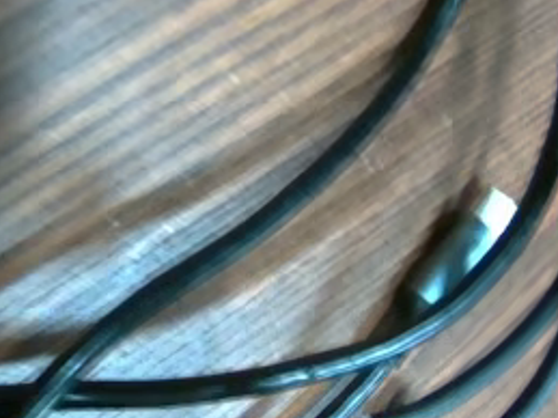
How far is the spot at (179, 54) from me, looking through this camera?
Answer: That's 11.0 centimeters.
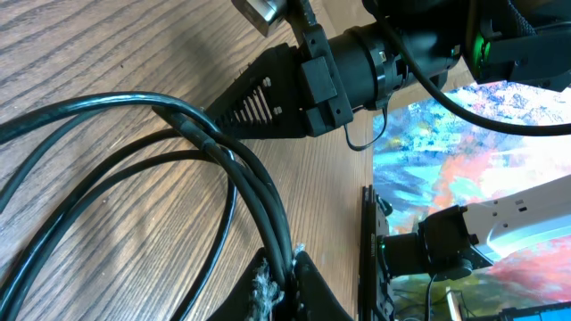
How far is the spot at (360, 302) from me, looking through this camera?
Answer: That's 40.8 centimeters.
